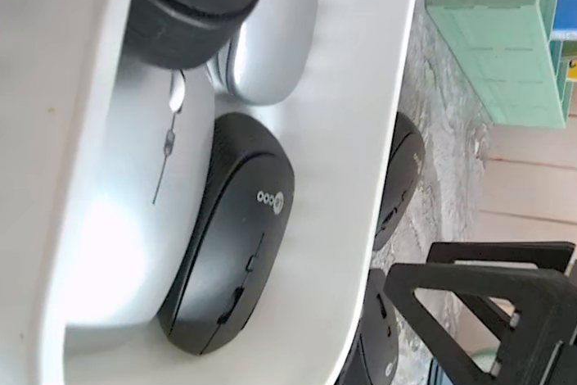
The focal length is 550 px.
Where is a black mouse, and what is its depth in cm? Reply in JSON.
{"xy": [246, 201], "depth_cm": 21.8}
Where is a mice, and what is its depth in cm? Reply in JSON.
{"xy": [257, 67], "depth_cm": 22.8}
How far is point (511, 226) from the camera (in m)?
0.735
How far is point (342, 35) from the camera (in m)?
0.253
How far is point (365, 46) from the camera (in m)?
0.249
